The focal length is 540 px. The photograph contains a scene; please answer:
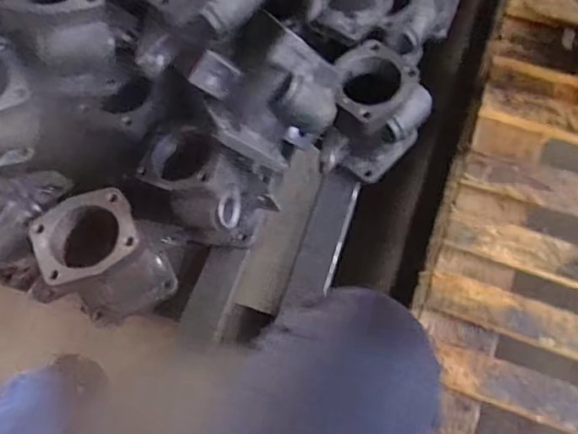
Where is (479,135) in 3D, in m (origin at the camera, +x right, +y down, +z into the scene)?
(0.277, -0.119, 0.770)

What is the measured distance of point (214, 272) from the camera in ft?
2.257

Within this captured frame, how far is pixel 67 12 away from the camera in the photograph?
0.530 metres

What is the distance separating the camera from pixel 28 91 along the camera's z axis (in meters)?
0.588

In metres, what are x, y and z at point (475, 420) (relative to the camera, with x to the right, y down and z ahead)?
(0.217, 0.237, 0.617)

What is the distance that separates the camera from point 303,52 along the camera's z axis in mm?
564

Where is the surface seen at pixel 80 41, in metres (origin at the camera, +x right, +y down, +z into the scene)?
(-0.211, -0.177, 0.554)

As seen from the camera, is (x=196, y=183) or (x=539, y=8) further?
(x=539, y=8)

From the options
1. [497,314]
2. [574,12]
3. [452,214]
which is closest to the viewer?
[497,314]

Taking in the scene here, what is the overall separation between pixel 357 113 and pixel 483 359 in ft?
1.055

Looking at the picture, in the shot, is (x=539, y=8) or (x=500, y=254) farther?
(x=539, y=8)

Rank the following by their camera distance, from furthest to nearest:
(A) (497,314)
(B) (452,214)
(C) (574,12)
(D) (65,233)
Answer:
(C) (574,12), (B) (452,214), (A) (497,314), (D) (65,233)

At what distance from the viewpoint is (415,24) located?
0.708 m

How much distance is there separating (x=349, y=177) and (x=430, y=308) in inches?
8.03

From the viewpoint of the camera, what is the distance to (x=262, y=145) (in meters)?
0.598

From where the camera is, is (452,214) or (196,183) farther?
(452,214)

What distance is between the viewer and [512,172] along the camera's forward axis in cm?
72.9

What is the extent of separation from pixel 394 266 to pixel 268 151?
32.6 centimetres

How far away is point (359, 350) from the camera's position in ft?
1.017

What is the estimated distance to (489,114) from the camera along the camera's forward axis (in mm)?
764

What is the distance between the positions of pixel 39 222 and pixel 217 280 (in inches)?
8.46

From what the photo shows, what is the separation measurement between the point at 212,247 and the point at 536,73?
545 millimetres
